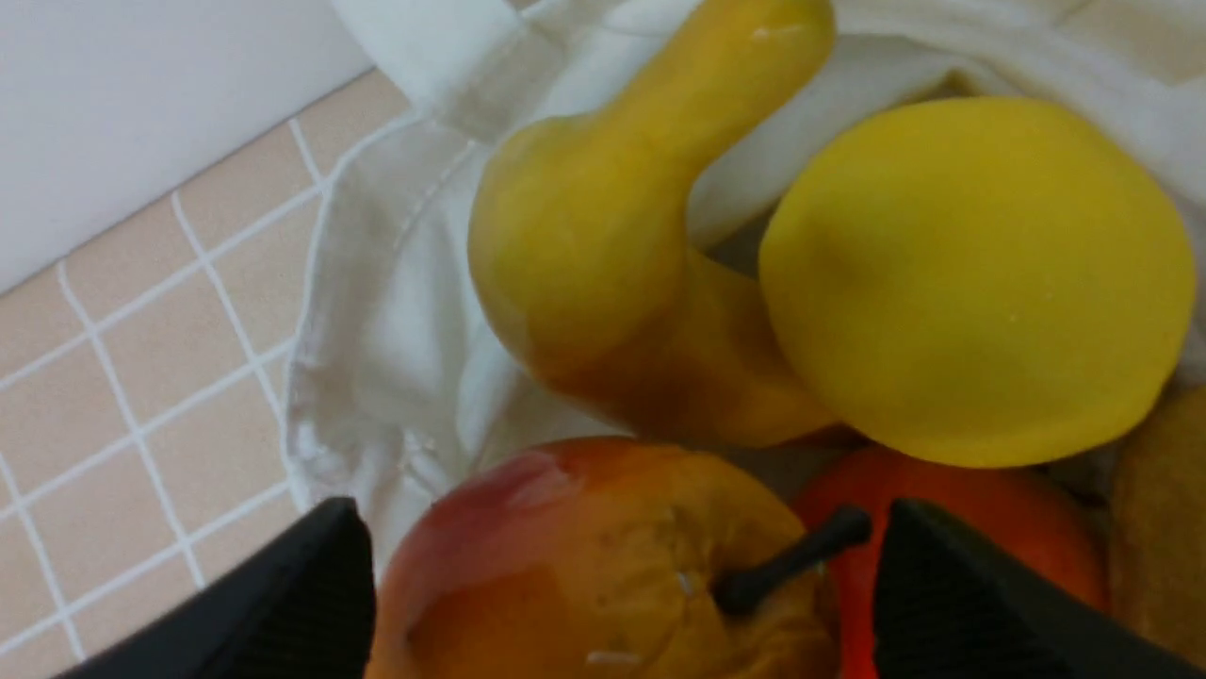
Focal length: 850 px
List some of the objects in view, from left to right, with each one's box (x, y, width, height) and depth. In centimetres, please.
yellow gourd: [759, 98, 436, 369]; 13.6 cm
red fruit: [795, 448, 313, 231]; 15.8 cm

